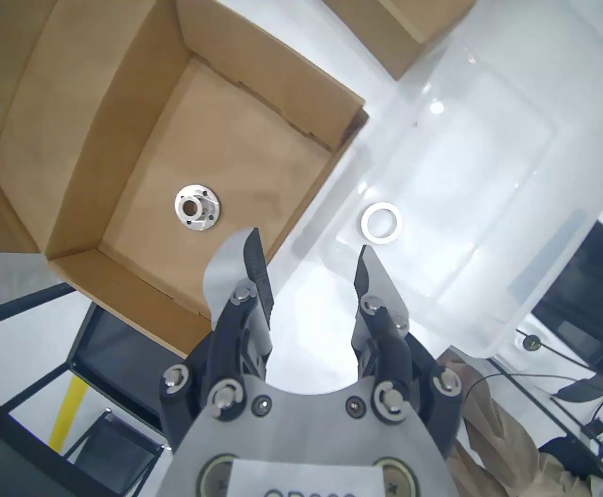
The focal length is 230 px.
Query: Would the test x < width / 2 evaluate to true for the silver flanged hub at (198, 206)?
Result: Yes.
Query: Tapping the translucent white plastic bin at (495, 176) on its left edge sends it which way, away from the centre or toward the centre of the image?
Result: Away from the centre.
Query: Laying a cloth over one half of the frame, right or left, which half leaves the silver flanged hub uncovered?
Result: Right.
